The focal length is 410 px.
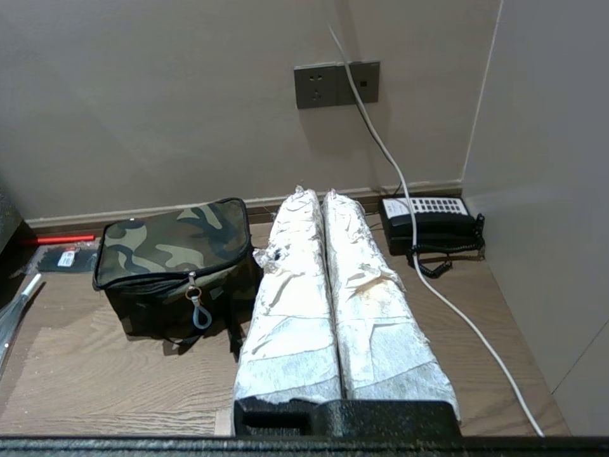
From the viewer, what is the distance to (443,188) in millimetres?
1064

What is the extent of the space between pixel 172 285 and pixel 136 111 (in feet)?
1.30

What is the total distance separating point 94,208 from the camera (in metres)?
1.05

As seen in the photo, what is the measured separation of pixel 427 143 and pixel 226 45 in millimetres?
503

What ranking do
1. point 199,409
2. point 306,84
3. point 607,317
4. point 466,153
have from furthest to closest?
1. point 466,153
2. point 306,84
3. point 199,409
4. point 607,317

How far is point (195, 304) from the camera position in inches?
31.16

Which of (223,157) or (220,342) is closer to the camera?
(220,342)

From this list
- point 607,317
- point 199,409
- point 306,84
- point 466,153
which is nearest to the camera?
point 607,317

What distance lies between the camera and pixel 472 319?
2.768 ft

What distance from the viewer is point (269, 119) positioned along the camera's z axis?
908mm

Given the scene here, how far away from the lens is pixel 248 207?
1.06 m

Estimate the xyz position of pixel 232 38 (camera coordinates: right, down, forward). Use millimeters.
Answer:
(-141, -367, 785)

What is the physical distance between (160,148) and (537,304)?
84.4 cm

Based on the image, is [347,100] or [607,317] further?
[347,100]

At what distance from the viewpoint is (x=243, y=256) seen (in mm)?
797

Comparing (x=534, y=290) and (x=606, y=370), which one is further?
(x=534, y=290)

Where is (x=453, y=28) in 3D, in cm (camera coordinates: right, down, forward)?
(28.8, -38.7, 80.5)

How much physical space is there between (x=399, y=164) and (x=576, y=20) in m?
0.47

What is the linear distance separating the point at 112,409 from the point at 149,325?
16.6 cm

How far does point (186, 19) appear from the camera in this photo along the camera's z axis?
75.6 centimetres

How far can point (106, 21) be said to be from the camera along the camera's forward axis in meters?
0.75

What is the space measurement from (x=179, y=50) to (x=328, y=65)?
0.30 m

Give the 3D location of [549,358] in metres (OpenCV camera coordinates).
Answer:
(0.429, 0.230, 0.733)
